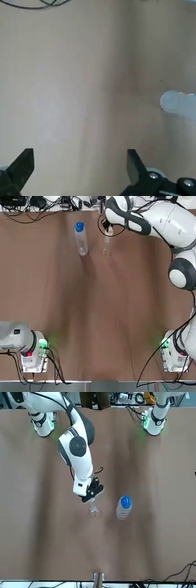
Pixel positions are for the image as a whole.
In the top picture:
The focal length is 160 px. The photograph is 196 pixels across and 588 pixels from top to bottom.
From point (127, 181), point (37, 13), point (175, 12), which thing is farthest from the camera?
point (127, 181)

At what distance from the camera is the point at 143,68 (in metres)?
0.618

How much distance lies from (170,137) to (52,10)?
2.193ft

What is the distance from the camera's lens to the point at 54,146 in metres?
0.614

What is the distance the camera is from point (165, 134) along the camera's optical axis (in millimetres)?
650

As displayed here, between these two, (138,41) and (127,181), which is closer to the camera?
(138,41)

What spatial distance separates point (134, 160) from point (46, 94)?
528mm

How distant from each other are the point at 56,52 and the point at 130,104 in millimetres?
345

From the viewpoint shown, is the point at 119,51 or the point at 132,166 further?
the point at 119,51

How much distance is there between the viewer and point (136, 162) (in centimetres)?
11.6

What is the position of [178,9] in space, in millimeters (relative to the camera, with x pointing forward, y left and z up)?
(607, -300, 332)

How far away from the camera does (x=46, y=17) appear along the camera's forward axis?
56.9 cm

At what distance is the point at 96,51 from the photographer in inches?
23.46

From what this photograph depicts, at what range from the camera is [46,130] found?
60.6cm

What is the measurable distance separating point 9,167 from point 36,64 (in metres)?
0.533

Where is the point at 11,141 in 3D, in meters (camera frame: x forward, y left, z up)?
(0.597, 0.340, -0.172)

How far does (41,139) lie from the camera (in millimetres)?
607
